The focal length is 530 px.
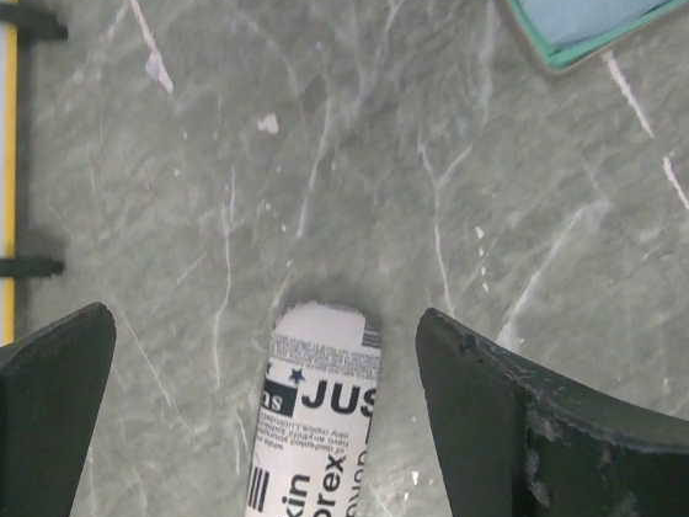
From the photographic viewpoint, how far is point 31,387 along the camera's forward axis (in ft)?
0.312

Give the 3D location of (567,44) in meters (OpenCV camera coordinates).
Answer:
(0.116, -0.113, 0.291)

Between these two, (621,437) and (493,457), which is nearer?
(621,437)

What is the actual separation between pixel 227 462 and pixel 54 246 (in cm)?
17.6

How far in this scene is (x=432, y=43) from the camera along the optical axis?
304 mm

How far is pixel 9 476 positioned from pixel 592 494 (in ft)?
0.301

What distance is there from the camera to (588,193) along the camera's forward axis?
0.302m

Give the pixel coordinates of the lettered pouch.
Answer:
[314,433]

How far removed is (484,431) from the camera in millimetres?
103

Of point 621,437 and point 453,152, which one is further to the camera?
point 453,152

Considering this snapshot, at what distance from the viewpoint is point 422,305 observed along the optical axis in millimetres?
311

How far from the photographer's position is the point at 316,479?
28.2cm

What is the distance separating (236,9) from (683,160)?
0.261m

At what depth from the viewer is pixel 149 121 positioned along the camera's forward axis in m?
0.317

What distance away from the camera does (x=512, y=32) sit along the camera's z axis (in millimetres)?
301

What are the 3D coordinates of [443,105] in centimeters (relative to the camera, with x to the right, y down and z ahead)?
(5.5, -8.6, 30.5)

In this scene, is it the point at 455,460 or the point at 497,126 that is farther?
the point at 497,126

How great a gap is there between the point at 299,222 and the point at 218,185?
5.5 cm
